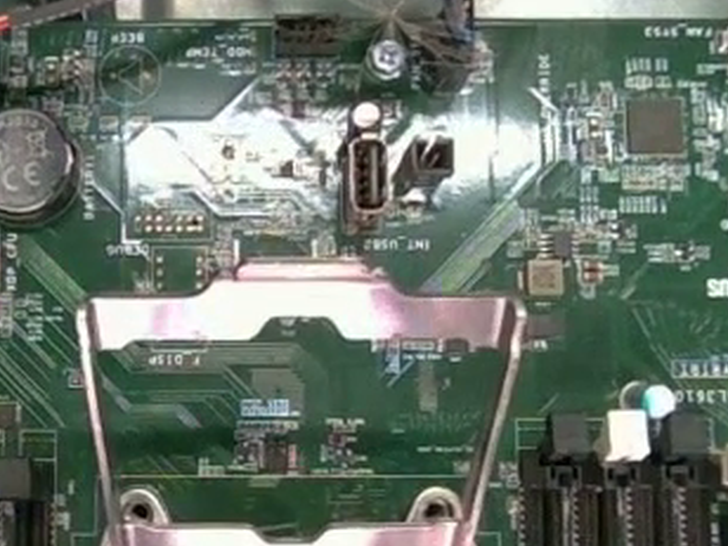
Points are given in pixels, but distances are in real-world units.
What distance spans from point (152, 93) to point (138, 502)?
79 mm

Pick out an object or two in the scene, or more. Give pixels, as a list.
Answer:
- cpu cover (308,291)

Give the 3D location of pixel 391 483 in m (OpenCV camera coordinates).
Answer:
(0.005, 0.040, 0.175)

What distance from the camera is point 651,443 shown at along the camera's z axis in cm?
17.0

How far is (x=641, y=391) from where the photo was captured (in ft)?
0.604

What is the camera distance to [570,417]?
0.163 meters

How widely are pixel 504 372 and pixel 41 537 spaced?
9.2 centimetres

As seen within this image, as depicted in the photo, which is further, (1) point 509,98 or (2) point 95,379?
(1) point 509,98

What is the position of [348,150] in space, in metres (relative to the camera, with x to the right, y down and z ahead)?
(-0.003, -0.022, 0.175)

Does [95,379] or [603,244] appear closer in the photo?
[95,379]

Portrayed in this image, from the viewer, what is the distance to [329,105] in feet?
0.614

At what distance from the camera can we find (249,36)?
0.188m

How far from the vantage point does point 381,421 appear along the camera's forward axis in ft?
0.580

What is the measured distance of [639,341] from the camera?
186 mm

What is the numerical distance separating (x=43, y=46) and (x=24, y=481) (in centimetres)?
8.7

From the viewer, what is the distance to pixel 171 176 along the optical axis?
0.181 m

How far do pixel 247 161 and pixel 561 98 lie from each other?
6.3 cm
